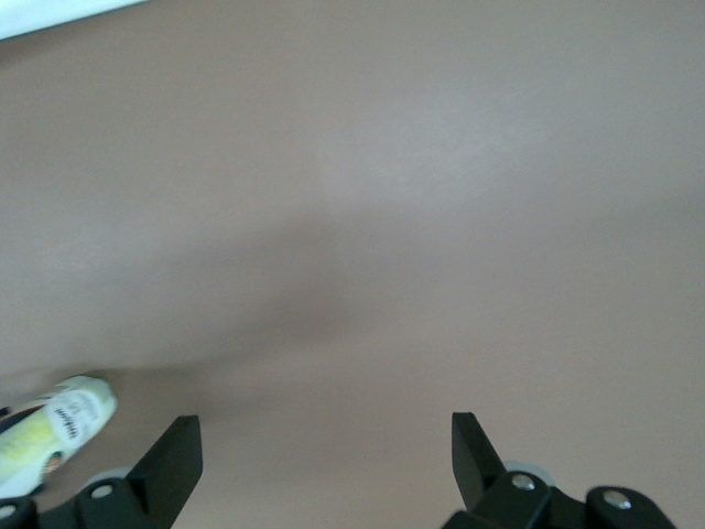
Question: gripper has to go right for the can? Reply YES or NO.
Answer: NO

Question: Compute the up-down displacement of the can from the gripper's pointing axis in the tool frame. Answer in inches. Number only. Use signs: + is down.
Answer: 5.4

